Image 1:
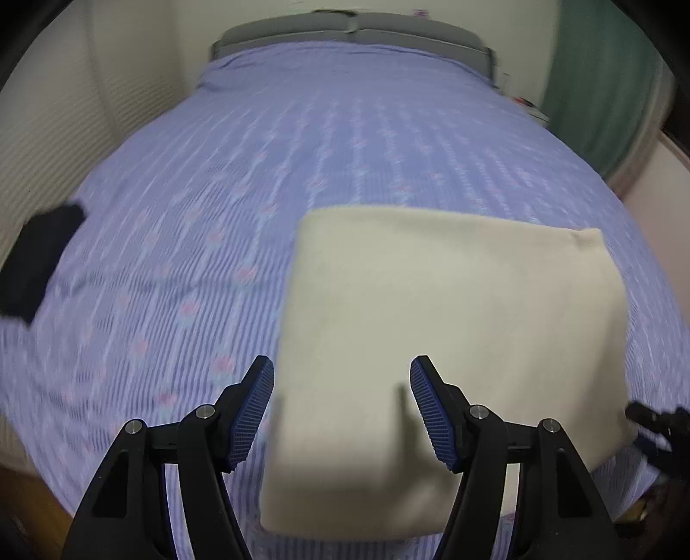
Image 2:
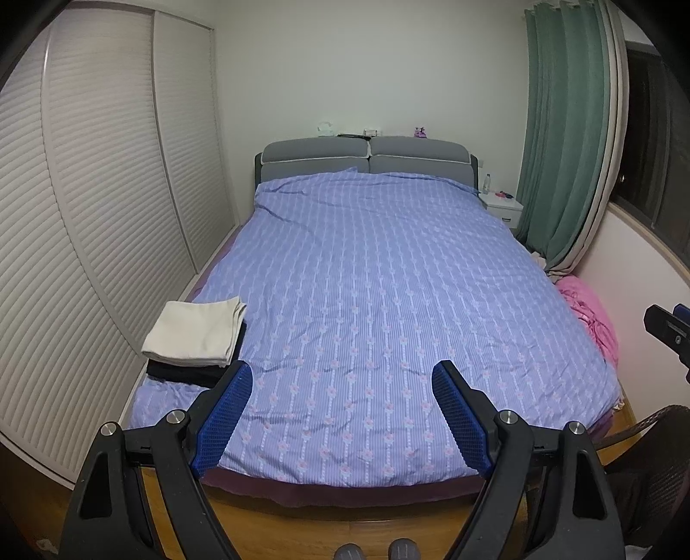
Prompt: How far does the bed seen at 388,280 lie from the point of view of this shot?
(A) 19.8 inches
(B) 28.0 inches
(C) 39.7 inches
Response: (C)

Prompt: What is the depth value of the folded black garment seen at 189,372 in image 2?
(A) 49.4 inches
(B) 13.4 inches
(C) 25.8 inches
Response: (C)

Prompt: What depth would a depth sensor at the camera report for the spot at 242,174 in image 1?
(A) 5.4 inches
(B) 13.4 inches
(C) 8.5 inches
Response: (B)

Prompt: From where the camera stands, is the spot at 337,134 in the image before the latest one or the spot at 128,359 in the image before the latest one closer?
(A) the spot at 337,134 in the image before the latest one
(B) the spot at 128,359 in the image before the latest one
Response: (B)

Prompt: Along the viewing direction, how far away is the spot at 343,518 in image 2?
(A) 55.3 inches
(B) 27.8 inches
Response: (B)

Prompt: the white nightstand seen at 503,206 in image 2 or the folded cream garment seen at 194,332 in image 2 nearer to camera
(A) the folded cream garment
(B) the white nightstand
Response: (A)

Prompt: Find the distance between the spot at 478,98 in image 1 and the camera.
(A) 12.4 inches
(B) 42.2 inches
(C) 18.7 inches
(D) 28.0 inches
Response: (D)

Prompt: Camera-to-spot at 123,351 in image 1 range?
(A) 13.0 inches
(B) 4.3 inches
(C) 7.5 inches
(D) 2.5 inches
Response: (C)

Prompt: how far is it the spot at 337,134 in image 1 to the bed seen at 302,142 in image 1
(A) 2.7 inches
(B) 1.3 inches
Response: (A)

